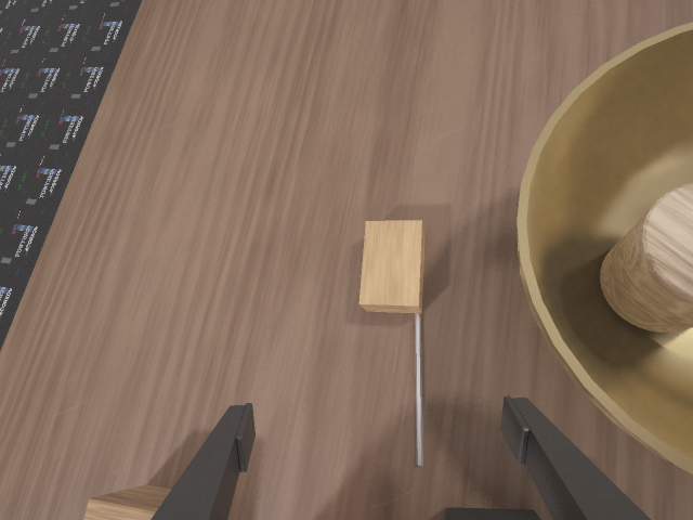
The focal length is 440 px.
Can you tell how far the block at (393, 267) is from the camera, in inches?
It's 8.2 in away.

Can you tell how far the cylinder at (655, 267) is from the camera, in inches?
It's 5.7 in away.

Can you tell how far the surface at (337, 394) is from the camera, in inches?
It's 8.4 in away.

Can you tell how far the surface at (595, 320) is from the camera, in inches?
It's 7.4 in away.

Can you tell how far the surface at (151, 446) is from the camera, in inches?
It's 9.0 in away.

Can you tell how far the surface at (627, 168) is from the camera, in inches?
It's 7.7 in away.

